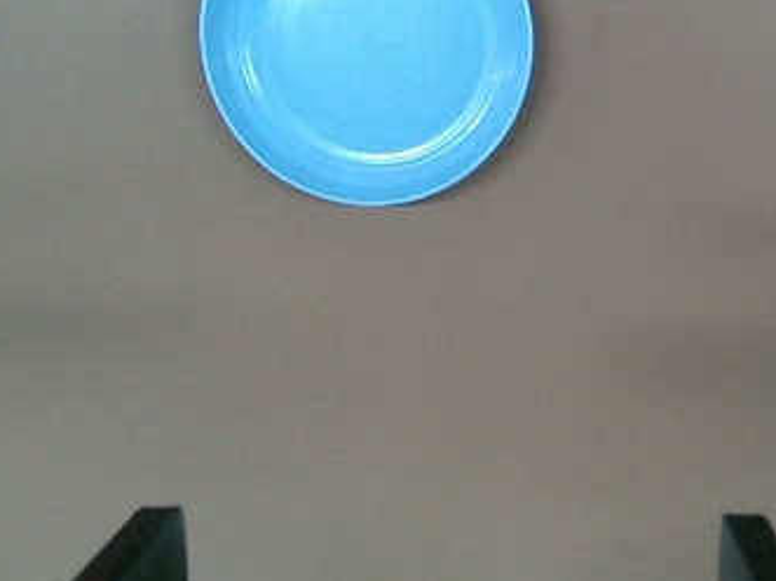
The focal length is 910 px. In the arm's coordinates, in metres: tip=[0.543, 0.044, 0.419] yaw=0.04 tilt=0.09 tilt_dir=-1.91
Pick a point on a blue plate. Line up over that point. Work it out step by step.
Blue plate: pixel (366, 12)
Spot straight below the gripper: (519, 167)
Gap right in the picture ≈ -0.091 m
Gap up in the picture ≈ 0.098 m
Picture right, in the arm's axes = (cos(yaw), sin(yaw)) = (cos(0.04), sin(0.04)) = (0.999, 0.040)
Picture up, in the arm's axes = (-sin(yaw), cos(yaw)) = (-0.040, 0.999)
Move = gap right * picture right + gap up * picture up = -0.091 * (0.999, 0.040) + 0.098 * (-0.040, 0.999) = (-0.095, 0.094) m
New position = tip + move = (0.543, 0.044) + (-0.095, 0.094) = (0.448, 0.138) m
Length of the move = sqrt((-0.095)^2 + 0.094^2) = 0.134 m
Lined up already (within 0.02 m)? 0.134 >= 0.02, so no
